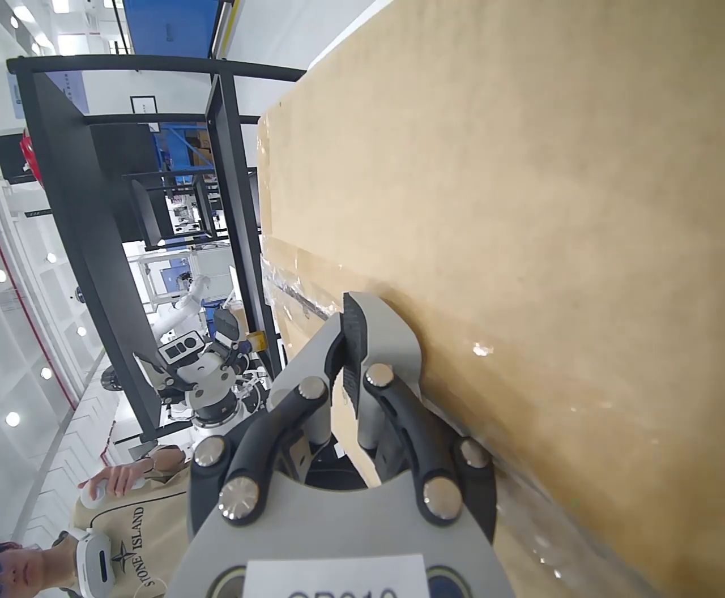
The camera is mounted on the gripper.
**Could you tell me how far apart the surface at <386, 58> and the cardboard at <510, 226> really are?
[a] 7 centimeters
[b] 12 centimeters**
[a]

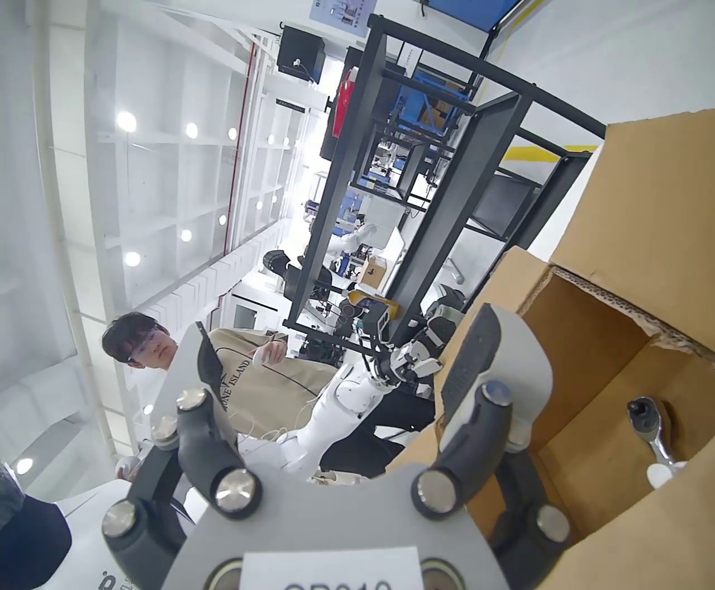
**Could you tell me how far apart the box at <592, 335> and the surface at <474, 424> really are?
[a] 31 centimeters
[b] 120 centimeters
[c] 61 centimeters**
[a]

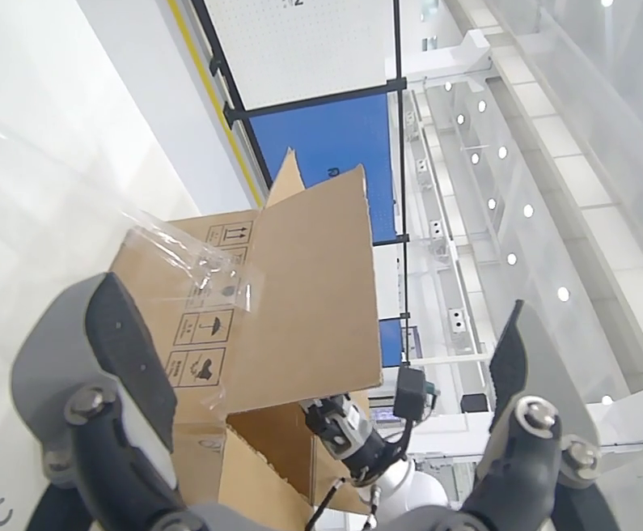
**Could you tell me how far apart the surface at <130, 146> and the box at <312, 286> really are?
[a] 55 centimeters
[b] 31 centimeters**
[b]

